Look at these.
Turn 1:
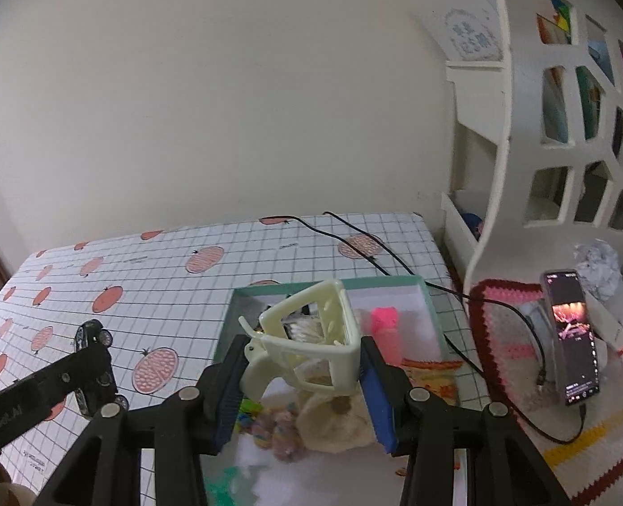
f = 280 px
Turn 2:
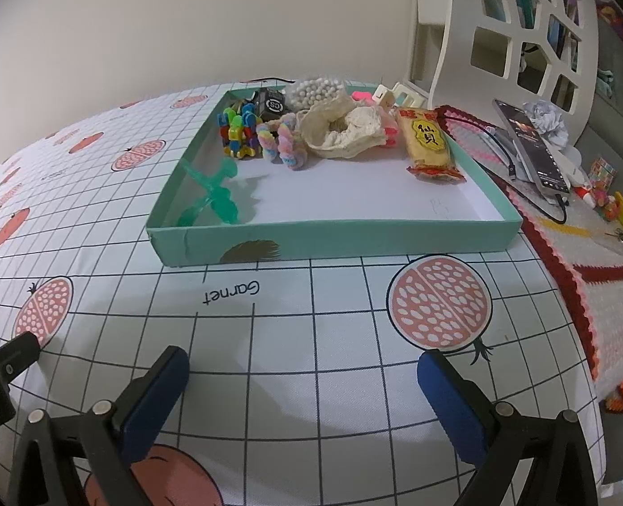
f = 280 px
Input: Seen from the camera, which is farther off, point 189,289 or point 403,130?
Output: Point 403,130
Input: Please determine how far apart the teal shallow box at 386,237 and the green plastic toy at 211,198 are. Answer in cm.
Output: Around 10.9 cm
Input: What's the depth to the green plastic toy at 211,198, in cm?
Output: Around 16.6 cm
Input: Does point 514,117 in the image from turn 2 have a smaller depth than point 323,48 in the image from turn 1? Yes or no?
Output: Yes
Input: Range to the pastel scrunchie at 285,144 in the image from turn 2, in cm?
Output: Around 19.9 cm
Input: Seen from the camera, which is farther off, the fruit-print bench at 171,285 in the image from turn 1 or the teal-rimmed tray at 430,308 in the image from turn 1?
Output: The fruit-print bench
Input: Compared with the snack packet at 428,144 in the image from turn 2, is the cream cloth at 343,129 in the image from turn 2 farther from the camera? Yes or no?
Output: Yes
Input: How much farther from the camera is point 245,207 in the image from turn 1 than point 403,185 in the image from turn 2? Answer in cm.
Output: 37.9 cm
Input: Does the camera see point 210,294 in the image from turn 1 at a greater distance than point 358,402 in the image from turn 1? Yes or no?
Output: Yes
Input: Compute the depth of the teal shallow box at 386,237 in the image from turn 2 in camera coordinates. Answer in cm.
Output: Around 14.3 cm
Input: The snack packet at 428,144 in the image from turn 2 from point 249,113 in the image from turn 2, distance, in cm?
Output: Around 14.9 cm
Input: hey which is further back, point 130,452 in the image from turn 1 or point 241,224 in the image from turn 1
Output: Point 241,224 in the image from turn 1
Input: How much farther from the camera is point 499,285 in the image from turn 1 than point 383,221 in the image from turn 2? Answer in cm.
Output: 16.0 cm
